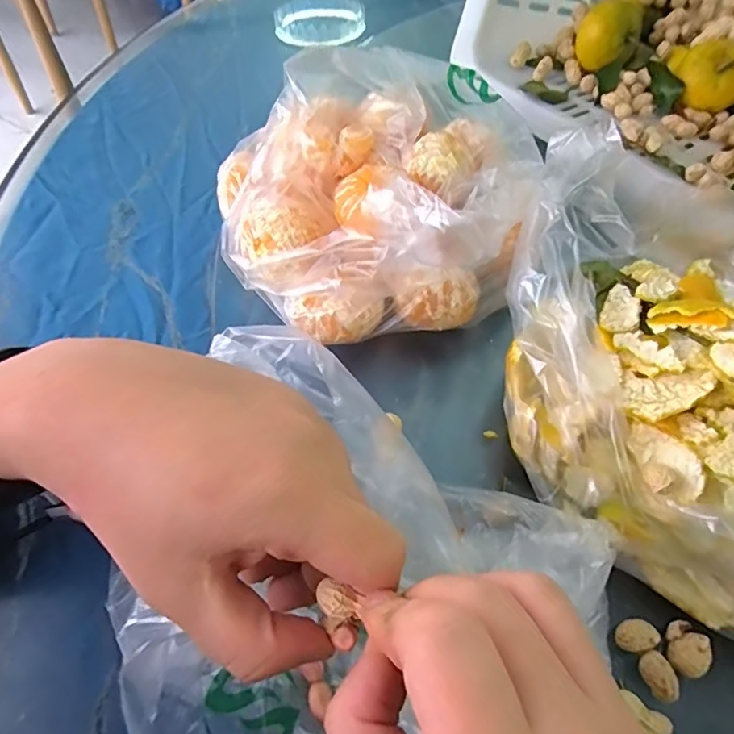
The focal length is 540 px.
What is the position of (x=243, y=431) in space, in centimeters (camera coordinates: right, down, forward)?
(-3.9, 2.0, 17.1)

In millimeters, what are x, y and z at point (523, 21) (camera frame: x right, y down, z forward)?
(141, -312, 485)

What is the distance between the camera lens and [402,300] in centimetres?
32.4

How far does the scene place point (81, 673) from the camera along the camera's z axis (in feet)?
0.864

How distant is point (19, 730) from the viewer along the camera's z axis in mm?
250

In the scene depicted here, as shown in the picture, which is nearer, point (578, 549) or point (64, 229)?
point (578, 549)

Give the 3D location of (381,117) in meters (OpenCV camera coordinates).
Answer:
(0.010, -0.169, 0.363)

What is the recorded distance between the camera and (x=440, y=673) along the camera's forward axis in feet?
0.405

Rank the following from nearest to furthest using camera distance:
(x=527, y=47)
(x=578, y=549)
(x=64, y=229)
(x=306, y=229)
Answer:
(x=578, y=549)
(x=306, y=229)
(x=64, y=229)
(x=527, y=47)

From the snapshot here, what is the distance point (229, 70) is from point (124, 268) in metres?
0.276

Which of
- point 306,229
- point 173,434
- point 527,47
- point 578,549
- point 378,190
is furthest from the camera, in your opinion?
point 527,47

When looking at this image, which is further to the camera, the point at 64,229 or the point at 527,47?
the point at 527,47

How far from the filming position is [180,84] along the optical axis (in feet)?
1.811

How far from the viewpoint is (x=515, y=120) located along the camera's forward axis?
365 millimetres

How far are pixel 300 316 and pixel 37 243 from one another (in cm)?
24.6

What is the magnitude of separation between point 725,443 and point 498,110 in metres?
0.261

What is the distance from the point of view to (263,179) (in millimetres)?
342

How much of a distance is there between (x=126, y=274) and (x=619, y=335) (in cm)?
34.2

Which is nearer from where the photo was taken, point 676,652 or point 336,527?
point 336,527

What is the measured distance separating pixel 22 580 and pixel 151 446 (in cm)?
18.8

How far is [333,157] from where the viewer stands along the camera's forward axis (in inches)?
13.93

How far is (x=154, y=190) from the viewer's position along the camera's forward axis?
460 millimetres

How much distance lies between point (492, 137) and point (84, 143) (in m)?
0.365
